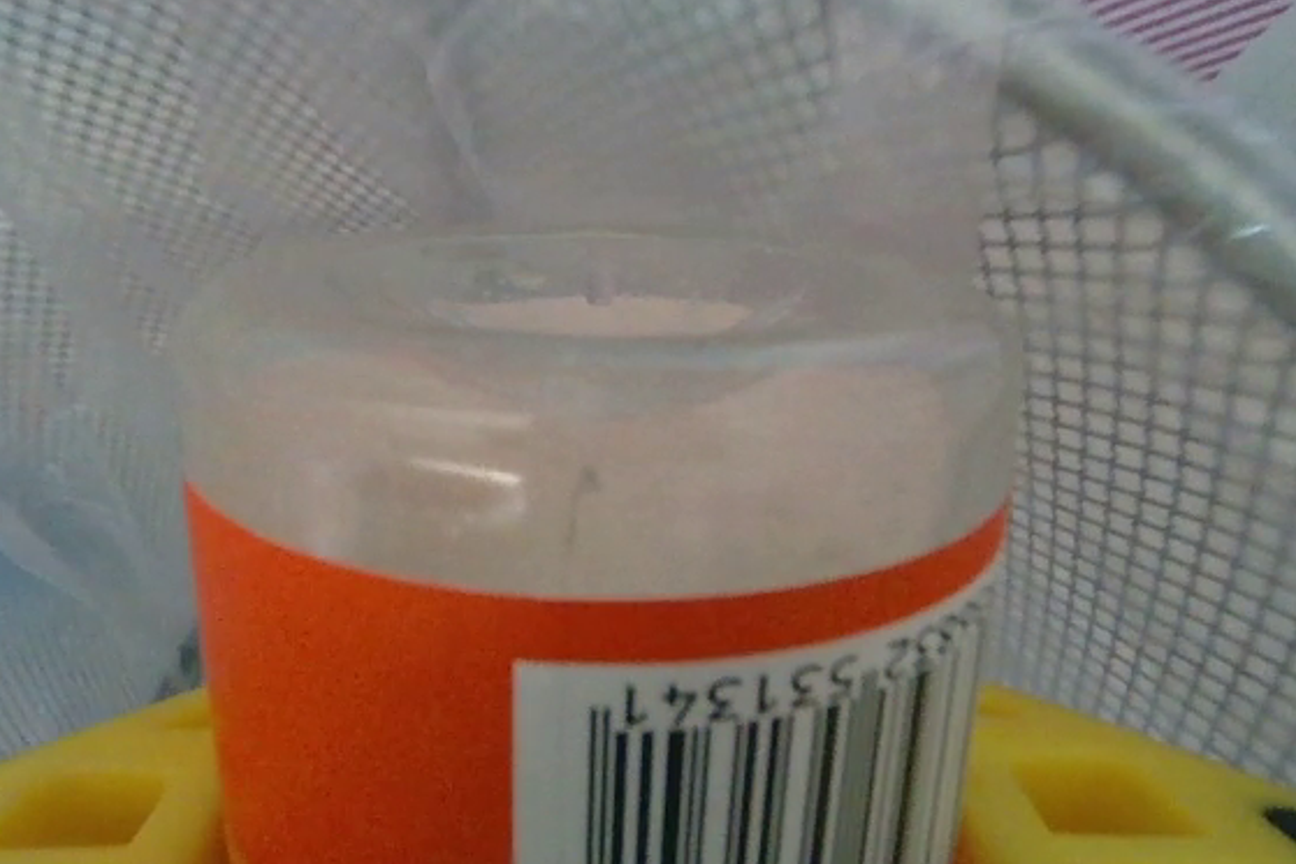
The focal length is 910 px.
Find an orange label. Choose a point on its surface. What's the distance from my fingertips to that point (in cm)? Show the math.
Where the fingertips would meet: pixel (581, 717), depth ≈ 9.3 cm
Orange label: pixel (450, 758), depth ≈ 4.5 cm
Ahead = object depth - fingertip depth = 4.5 - 9.3 = -4.8 cm
Right of the fingertips ≈ -0.7 cm
Down from the fingertips ≈ -1.6 cm
Total distance = sqrt(ahead^2 + right^2 + down^2) = sqrt((-4.8)^2 + (-0.7)^2 + (-1.6)^2) = 5.1 cm
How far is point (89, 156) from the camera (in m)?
0.12
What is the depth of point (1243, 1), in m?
0.32
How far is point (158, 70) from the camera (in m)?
0.11
